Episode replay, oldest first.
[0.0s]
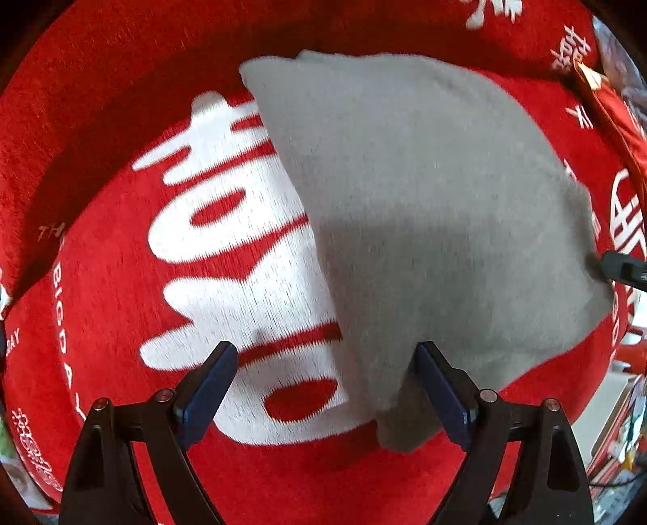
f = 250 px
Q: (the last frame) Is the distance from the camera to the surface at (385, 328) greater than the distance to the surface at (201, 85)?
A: No
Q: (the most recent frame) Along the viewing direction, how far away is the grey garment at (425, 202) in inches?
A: 4.8
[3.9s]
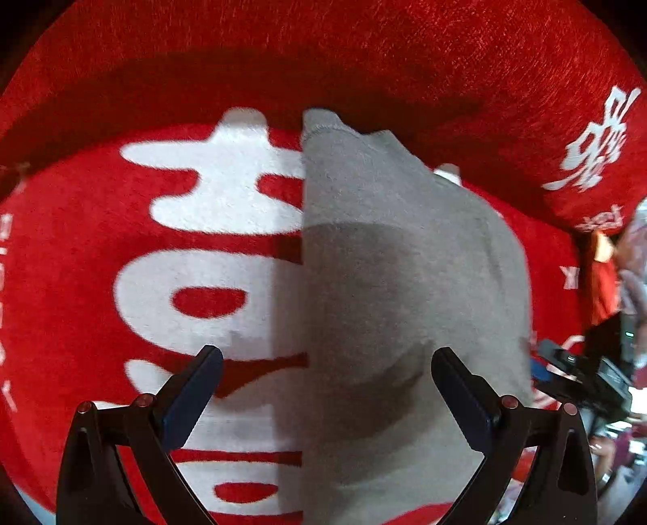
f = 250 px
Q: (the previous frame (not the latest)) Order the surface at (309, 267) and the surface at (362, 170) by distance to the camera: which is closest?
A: surface at (362, 170)
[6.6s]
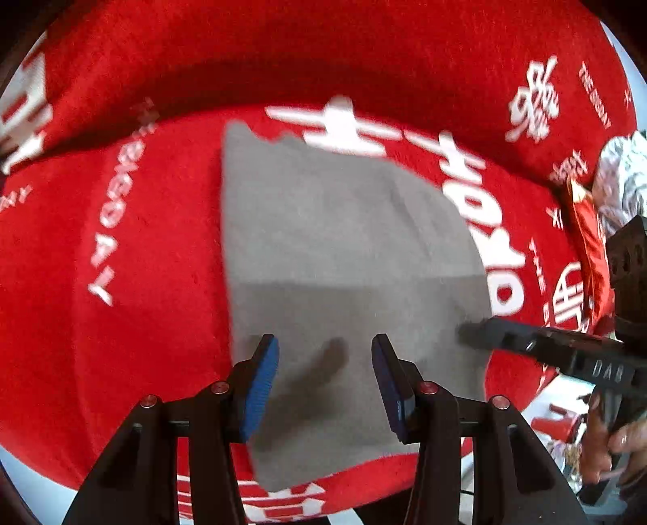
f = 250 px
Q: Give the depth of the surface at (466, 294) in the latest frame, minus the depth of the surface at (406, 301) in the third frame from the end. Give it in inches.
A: 3.2
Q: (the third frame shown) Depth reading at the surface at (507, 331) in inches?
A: 5.3
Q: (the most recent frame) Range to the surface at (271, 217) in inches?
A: 7.1
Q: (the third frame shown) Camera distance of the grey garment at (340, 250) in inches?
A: 7.4
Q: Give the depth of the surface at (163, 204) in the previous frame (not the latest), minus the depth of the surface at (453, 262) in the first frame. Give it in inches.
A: 0.9
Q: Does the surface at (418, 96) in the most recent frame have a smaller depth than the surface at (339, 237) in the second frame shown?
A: No
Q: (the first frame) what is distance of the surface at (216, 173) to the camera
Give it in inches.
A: 6.8
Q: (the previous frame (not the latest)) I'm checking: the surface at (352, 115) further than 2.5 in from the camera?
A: Yes
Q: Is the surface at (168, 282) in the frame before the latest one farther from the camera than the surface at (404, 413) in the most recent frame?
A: Yes
